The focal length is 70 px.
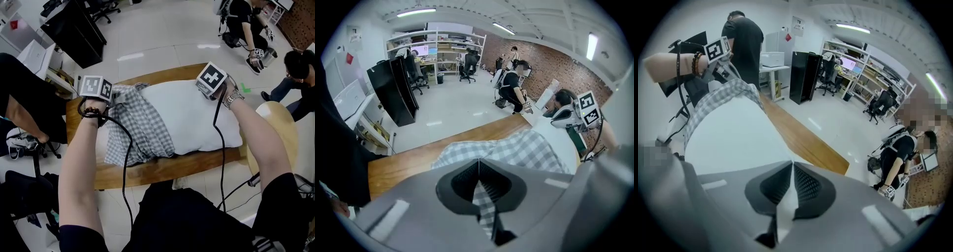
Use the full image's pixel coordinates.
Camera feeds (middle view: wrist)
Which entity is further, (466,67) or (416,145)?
(466,67)

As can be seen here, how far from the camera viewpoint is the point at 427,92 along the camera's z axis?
1.649 meters

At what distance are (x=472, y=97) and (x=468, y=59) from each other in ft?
4.196

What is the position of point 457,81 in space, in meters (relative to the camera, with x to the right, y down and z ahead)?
(-0.750, -1.444, 2.336)

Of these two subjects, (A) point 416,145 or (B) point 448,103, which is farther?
(B) point 448,103

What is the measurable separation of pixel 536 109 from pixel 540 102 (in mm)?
373

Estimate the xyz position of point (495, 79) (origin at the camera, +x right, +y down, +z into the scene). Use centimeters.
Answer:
(37.0, -94.2, 143.6)

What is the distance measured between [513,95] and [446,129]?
4.670 ft

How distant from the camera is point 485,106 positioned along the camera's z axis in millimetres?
1719

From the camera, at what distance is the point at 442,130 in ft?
3.658

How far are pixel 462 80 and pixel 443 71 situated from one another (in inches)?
36.38

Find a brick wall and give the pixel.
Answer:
[550, 61]

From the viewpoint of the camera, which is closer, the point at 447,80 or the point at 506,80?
the point at 506,80

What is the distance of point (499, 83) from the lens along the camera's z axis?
4.741ft

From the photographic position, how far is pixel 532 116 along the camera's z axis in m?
1.933

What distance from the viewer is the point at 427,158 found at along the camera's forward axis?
0.237 meters

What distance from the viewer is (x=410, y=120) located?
98.6 centimetres

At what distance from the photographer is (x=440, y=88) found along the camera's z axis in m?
1.876
